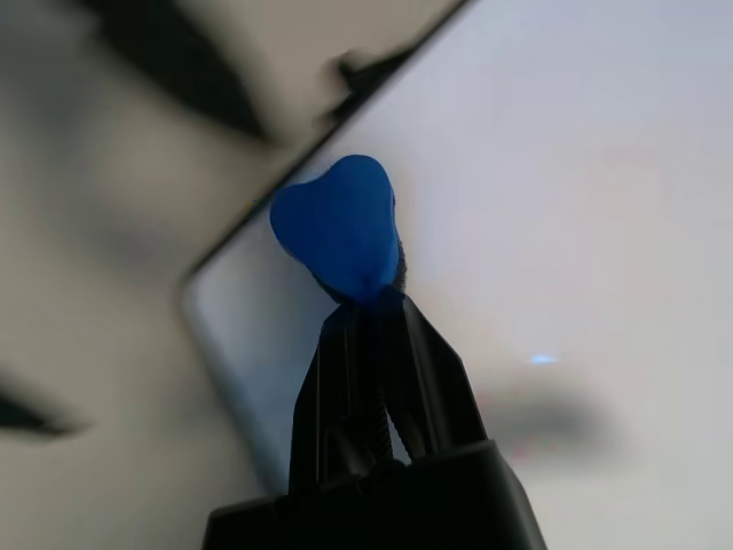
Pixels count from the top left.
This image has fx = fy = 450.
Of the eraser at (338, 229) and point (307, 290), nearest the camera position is the eraser at (338, 229).
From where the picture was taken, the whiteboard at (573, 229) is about 15cm away.
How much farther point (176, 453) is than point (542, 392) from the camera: 3cm.
